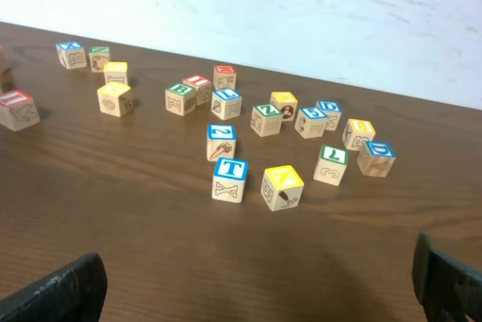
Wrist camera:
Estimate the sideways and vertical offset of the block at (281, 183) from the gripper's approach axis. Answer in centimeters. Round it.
2 centimeters right / 6 centimeters down
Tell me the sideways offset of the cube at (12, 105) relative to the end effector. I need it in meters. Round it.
0.26 meters left
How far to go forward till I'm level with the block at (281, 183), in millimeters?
181 millimeters
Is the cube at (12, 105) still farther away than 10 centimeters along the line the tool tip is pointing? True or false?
true
